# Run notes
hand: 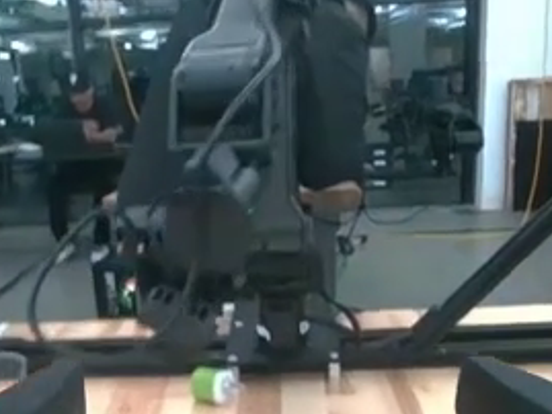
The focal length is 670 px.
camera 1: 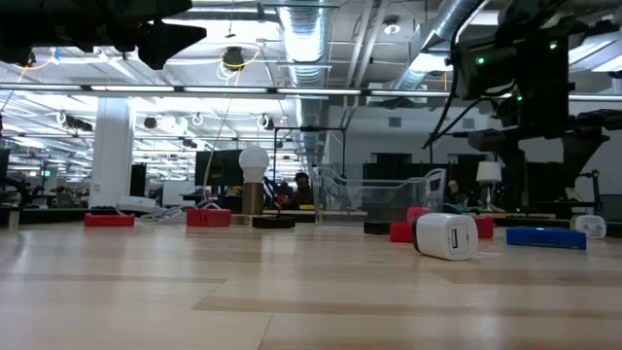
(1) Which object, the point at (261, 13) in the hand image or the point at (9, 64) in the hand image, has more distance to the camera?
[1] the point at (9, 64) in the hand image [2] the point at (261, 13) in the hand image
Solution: [1] the point at (9, 64) in the hand image
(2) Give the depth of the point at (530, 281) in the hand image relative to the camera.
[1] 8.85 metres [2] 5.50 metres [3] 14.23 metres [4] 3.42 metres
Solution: [4] 3.42 metres
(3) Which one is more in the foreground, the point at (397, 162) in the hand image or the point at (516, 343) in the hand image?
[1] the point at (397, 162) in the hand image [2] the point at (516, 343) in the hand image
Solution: [2] the point at (516, 343) in the hand image
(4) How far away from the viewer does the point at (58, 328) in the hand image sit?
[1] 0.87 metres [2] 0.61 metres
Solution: [1] 0.87 metres
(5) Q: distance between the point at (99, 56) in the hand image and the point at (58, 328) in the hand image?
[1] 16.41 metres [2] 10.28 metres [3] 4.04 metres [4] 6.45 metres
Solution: [3] 4.04 metres
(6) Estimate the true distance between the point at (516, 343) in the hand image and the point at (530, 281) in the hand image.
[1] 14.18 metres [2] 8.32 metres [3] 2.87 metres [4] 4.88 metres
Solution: [3] 2.87 metres
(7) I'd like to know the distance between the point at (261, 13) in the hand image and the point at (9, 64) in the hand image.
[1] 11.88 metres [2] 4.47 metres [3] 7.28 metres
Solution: [2] 4.47 metres
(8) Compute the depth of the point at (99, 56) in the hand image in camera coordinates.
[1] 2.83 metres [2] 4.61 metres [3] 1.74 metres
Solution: [2] 4.61 metres
